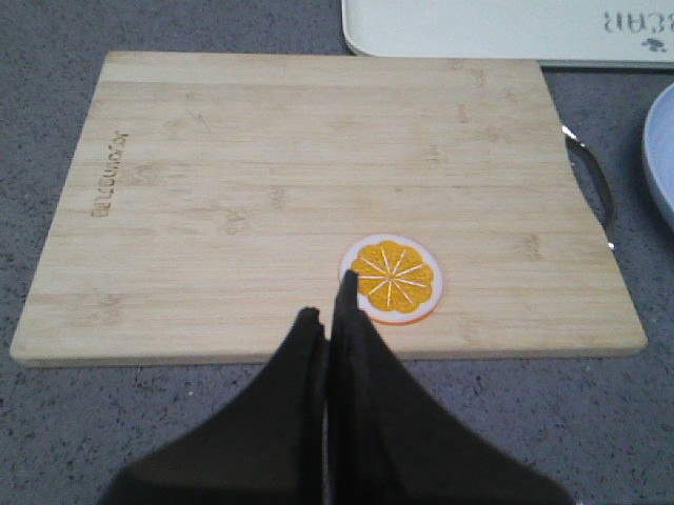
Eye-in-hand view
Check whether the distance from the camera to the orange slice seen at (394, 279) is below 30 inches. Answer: Yes
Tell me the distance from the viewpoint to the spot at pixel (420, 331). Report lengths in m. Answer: 0.273
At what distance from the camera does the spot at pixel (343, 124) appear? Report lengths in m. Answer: 0.359
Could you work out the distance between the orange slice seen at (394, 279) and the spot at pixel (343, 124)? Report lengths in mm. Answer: 127
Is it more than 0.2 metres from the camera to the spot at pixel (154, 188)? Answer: Yes
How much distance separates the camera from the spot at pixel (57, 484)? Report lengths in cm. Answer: 23.8
